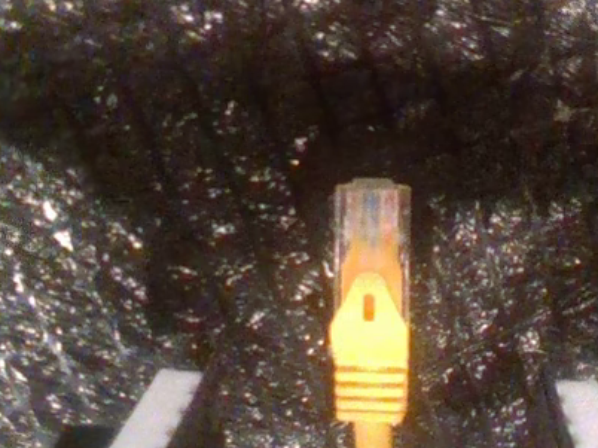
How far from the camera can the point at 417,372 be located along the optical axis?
160mm

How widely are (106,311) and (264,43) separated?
51mm

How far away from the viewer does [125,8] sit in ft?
0.424

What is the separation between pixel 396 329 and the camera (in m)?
0.135

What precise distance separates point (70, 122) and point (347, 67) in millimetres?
41

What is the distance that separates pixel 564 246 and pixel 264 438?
0.062 m

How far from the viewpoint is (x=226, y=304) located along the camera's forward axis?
0.151m

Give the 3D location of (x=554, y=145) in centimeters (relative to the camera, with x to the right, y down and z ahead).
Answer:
(4.1, -1.3, 14.1)

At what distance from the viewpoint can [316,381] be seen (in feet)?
0.520

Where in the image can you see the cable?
[371,343]

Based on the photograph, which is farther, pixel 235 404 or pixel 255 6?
pixel 235 404

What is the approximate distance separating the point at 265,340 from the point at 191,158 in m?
0.035

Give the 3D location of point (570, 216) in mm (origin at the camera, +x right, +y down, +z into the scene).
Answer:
(45, -1, 147)

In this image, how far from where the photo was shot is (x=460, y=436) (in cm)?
16.6

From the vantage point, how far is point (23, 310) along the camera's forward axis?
0.488ft

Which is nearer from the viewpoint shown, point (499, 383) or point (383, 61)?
point (383, 61)

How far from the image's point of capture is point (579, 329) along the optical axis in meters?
0.157
